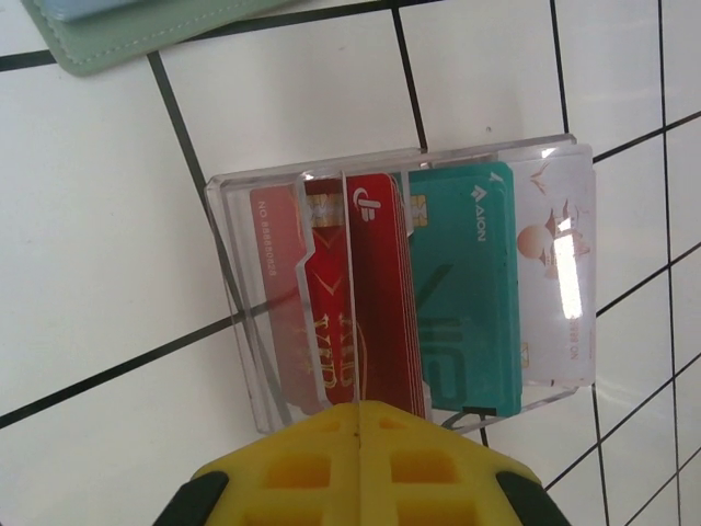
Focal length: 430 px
in the cam frame, jaws up or down toward the teal credit card located at (x=463, y=213)
In image space, the end effector points at the teal credit card located at (x=463, y=213) after moving up.

Give the fingertip-relative position of the red credit card located at (x=383, y=289), gripper frame. No need to be exact.
Measured from the fingertips in the gripper frame, the red credit card located at (x=383, y=289) lies 1 cm right, 0 cm up and 5 cm forward.

is the gripper right of the teal credit card located at (x=463, y=213)
No.

Teleop check — nudging the hand 10 cm forward, would it still be short of the teal credit card located at (x=463, y=213)?
No.

